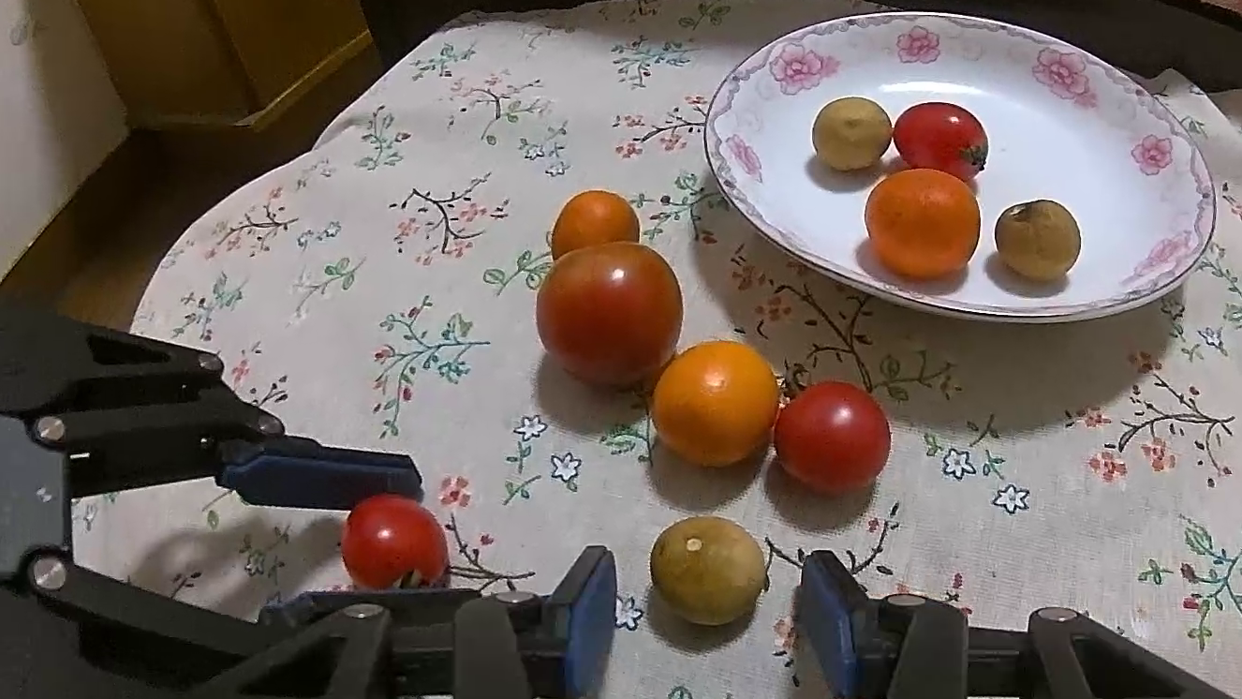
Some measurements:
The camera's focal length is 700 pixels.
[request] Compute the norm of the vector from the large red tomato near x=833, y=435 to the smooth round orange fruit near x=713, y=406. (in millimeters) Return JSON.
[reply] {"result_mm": 30}
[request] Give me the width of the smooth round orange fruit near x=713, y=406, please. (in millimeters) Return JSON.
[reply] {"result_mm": 31}
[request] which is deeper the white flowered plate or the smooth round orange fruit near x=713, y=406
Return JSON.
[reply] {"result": "white flowered plate"}
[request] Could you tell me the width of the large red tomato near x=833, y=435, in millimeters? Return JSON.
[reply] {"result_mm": 29}
